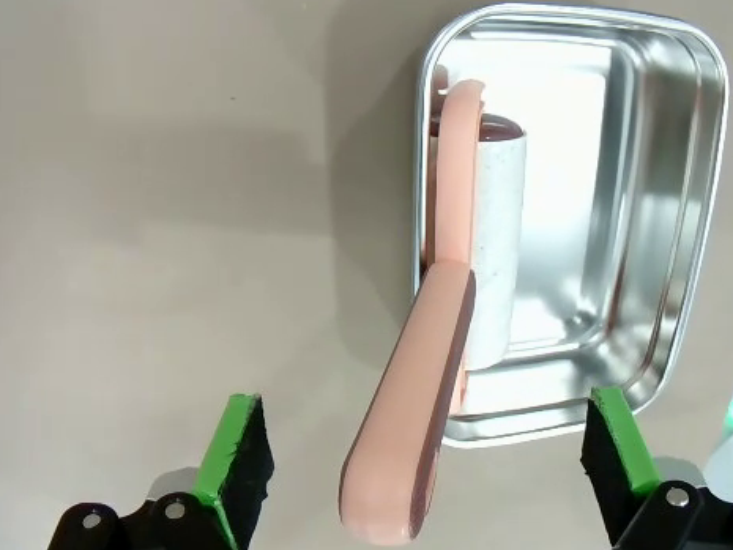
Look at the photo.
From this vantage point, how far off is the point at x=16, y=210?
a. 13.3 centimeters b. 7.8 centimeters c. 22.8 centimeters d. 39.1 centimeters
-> c
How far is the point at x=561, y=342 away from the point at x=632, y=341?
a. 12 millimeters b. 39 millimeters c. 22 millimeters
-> b
